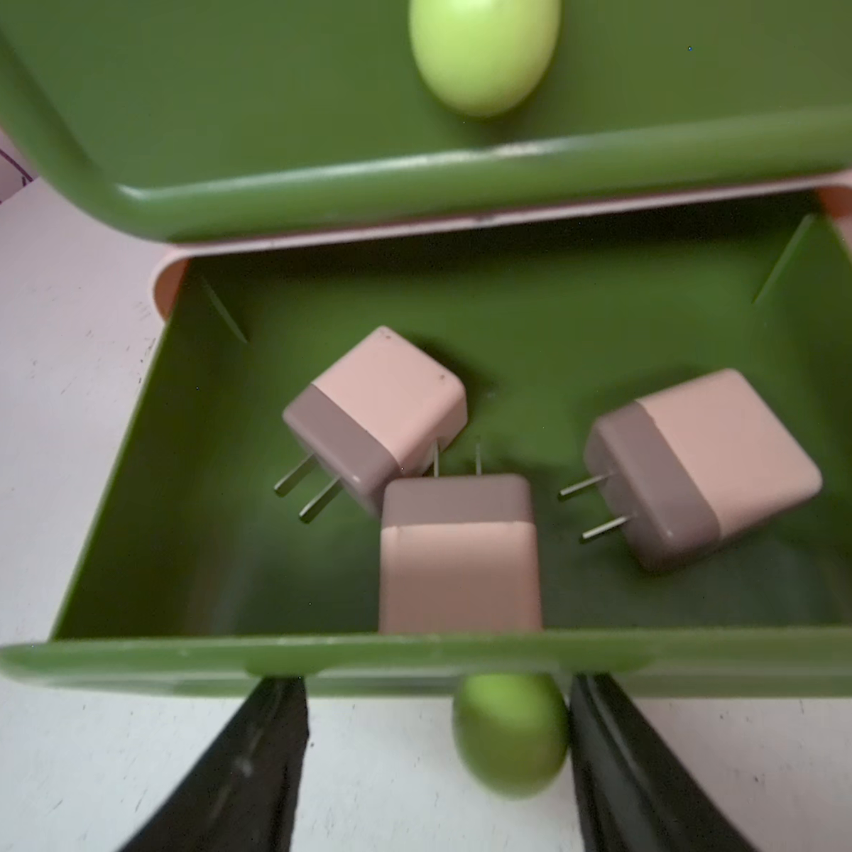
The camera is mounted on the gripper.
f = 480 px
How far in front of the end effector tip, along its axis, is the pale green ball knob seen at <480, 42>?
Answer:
30 millimetres in the pointing direction.
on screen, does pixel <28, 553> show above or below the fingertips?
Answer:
In the photo, pixel <28, 553> is above the fingertips.
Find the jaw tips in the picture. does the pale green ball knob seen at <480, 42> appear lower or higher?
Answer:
The pale green ball knob seen at <480, 42> is higher in the picture.
